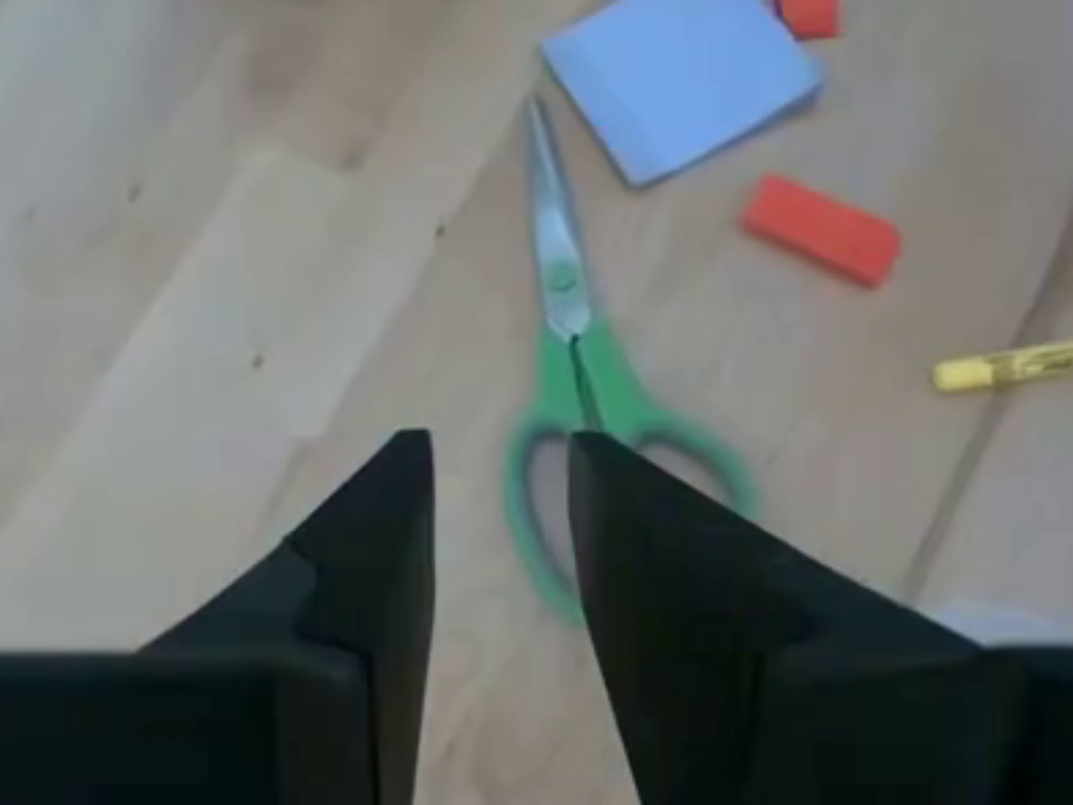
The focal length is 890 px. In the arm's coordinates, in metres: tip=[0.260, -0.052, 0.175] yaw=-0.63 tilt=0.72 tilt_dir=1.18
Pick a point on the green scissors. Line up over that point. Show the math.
Green scissors: pixel (595, 398)
Going straight down, the gripper lands at: (577, 579)
Error right in the image ~ 0.010 m
Error up in the image ~ 0.056 m
Image right, in the arm's axes = (cos(yaw), sin(yaw)) = (cos(-0.63), sin(-0.63)) = (0.808, -0.589)
Image up, in the arm's axes = (-sin(yaw), cos(yaw)) = (0.589, 0.808)
Move = error right * image right + error up * image up = 0.010 * (0.808, -0.589) + 0.056 * (0.589, 0.808) = (0.041, 0.039) m
Goal = tip + move = (0.260, -0.052) + (0.041, 0.039) = (0.301, -0.013) m
Length of the move = sqrt(0.041**2 + 0.039**2) = 0.057 m
Lined up before moving (within 0.02 m)? 0.057 >= 0.02, so no
